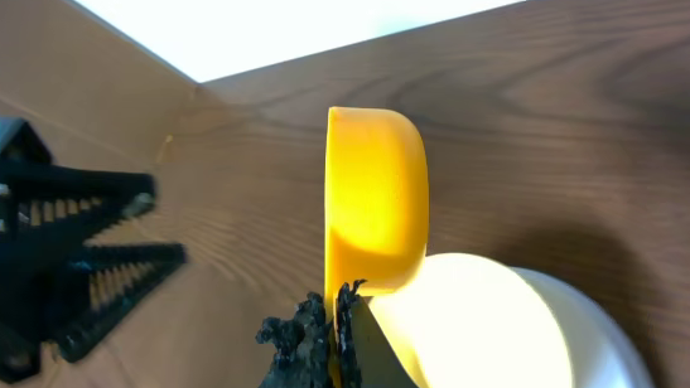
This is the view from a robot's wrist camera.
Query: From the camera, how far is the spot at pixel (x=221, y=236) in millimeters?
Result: about 575mm
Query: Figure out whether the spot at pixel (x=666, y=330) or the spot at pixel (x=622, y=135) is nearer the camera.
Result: the spot at pixel (x=666, y=330)
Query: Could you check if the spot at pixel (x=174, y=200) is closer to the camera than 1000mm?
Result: yes
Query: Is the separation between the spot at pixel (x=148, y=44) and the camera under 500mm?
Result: no
